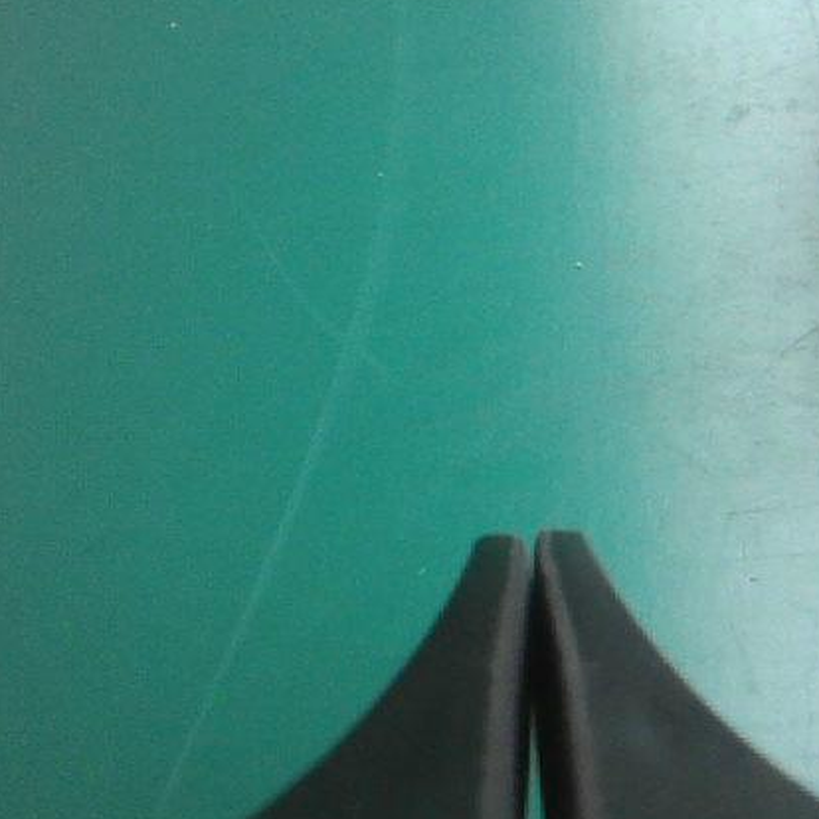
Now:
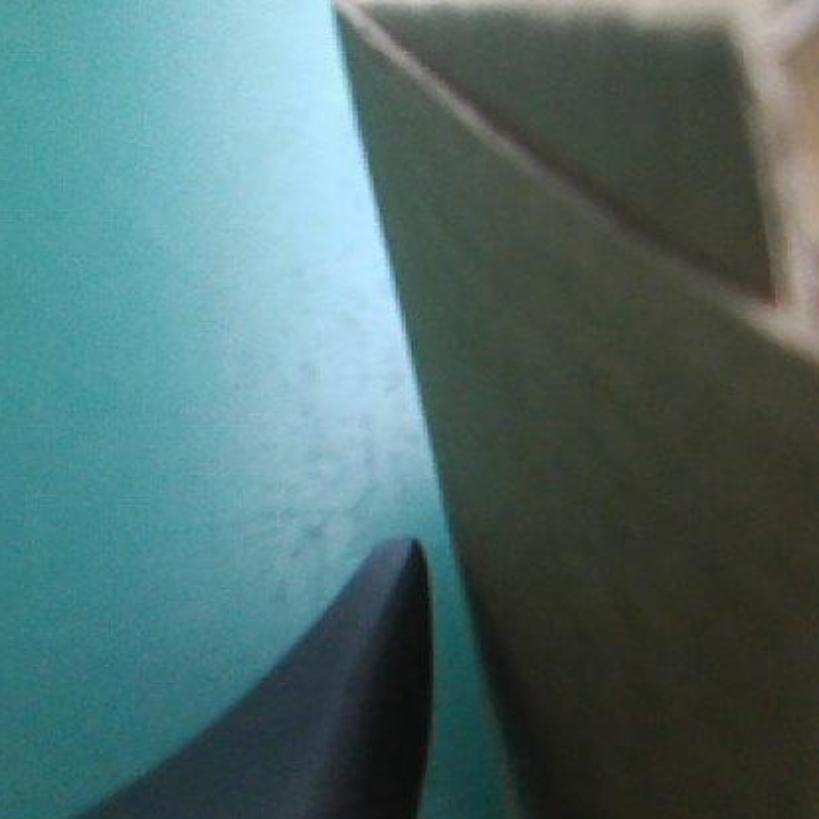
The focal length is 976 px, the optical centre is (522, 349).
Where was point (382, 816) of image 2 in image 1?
on the gripper
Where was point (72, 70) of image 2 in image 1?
out of view
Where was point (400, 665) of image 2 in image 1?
on the gripper
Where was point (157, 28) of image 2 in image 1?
out of view
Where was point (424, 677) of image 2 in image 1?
on the gripper
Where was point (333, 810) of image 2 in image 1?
on the gripper
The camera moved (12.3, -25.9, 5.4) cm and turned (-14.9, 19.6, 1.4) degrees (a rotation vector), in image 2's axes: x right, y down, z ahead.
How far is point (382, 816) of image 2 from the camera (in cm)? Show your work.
In image 1: it moves with the camera, so can't triangulate
Depth ~ 8.7 cm
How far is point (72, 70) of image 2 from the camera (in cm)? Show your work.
In image 1: out of view, so can't triangulate
Depth ~ 32.2 cm
